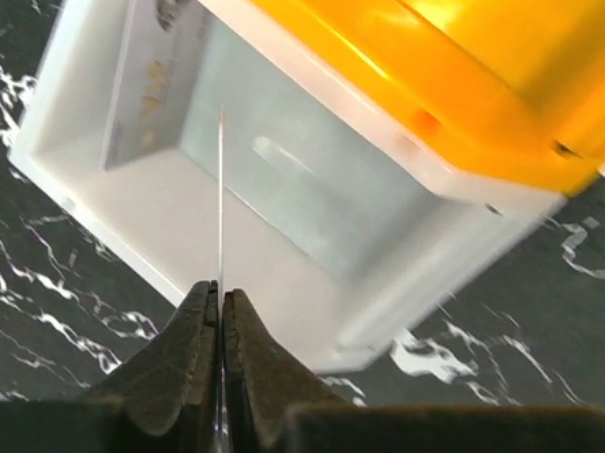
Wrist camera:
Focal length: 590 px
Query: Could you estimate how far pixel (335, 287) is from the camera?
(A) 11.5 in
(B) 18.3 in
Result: (A) 11.5 in
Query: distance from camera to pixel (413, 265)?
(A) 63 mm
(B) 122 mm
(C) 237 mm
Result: (C) 237 mm
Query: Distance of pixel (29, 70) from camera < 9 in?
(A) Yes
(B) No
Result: (B) No
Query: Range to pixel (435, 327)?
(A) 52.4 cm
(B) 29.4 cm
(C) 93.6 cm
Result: (B) 29.4 cm
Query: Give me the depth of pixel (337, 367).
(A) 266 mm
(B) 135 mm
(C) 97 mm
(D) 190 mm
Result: (A) 266 mm
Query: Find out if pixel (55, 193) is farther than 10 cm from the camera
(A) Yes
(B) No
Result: (A) Yes
